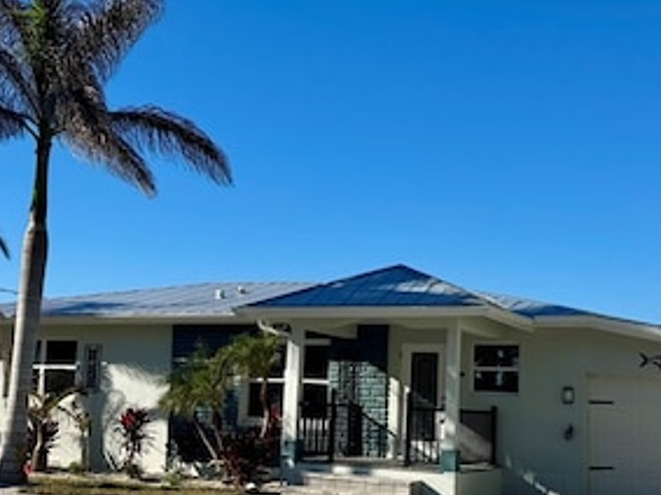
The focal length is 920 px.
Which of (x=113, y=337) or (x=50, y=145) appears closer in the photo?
(x=50, y=145)

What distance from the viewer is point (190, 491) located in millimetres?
14997

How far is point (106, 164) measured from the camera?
51.8ft

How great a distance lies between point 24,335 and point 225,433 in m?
4.04

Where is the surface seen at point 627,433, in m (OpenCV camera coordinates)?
(4.92, 3.09, 15.22)

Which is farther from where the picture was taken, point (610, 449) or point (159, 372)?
point (159, 372)

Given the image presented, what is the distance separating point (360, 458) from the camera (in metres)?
16.2

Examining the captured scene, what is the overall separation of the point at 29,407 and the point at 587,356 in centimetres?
998

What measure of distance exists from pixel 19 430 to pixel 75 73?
5.93 meters

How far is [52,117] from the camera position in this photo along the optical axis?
15.4 metres

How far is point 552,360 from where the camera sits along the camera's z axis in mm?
15629

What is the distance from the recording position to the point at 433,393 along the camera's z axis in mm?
16399

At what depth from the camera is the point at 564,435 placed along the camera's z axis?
15310 millimetres

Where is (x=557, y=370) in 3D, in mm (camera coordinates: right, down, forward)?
(3829, 2087, 15560)

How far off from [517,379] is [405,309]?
3003 millimetres

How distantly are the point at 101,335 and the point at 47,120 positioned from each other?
17.5 feet

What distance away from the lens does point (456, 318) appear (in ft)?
47.0

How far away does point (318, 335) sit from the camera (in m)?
16.7

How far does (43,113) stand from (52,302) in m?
6.40

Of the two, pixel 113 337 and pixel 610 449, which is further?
pixel 113 337

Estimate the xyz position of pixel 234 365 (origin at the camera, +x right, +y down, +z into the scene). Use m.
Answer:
(-1.66, 2.06, 15.97)
